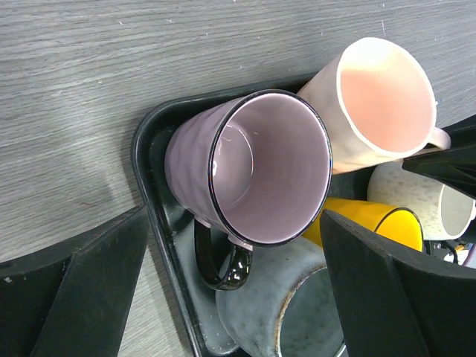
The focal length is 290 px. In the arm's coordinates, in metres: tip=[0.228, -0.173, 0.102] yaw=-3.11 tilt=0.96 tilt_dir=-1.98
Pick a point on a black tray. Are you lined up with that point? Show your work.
Black tray: at (171, 222)
Going straight down, the gripper lands at: (189, 201)
Gap right in the picture ≈ -0.003 m
Gap up in the picture ≈ -0.020 m
Picture right, in the arm's axes = (cos(yaw), sin(yaw)) = (cos(-3.11), sin(-3.11)) = (-1.000, -0.032)
Picture up, in the arm's axes = (-sin(yaw), cos(yaw)) = (0.032, -1.000)
Move = gap right × picture right + gap up × picture up = -0.003 × (-1.000, -0.032) + (-0.020) × (0.032, -1.000) = (0.002, 0.020) m
New position = tip + move = (0.228, -0.173) + (0.002, 0.020) = (0.230, -0.153) m
Distance to move = √(0.002² + 0.020²) = 0.02010 m
Lined up (within 0.02 m)? 0.02010 ≥ 0.02, so no
